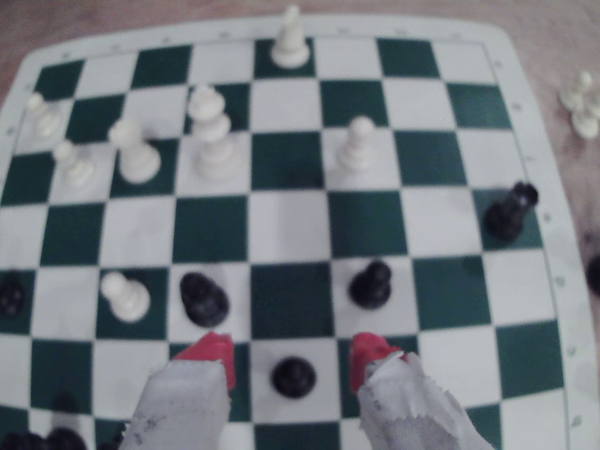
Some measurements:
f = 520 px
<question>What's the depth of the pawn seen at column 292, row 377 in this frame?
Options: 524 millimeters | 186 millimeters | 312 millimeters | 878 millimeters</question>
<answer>186 millimeters</answer>
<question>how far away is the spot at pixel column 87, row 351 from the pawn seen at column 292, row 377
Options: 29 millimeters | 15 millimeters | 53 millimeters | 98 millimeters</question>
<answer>98 millimeters</answer>
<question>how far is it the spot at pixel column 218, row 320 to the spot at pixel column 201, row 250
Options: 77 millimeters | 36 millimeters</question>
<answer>36 millimeters</answer>
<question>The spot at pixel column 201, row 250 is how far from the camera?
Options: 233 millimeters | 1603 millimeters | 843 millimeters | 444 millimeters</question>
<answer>233 millimeters</answer>
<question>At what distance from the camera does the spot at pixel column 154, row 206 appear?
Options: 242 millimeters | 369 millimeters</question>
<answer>242 millimeters</answer>
